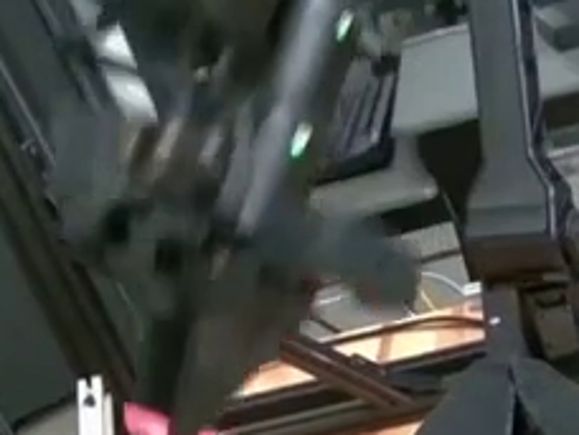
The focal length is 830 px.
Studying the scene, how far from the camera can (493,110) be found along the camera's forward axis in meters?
0.593

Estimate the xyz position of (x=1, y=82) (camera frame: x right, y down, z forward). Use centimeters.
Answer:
(-19.9, -9.4, 63.1)

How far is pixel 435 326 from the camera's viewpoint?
2.524ft

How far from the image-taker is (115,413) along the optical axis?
0.687 meters

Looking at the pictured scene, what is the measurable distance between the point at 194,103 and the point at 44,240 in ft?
1.200

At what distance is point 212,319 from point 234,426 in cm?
41.9

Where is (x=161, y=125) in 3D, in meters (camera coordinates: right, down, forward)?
(-0.045, -0.033, 0.319)

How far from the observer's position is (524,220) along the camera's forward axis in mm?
577

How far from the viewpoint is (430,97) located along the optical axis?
104.1 cm

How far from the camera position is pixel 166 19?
1.015ft

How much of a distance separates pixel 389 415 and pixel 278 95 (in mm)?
403

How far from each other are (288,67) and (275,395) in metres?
0.459

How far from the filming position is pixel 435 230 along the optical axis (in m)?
1.067

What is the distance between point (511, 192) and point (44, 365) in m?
2.613

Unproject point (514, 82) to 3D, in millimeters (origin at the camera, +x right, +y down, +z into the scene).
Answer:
(164, -98, 585)

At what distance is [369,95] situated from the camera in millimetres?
1316

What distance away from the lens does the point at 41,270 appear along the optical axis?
65.2cm
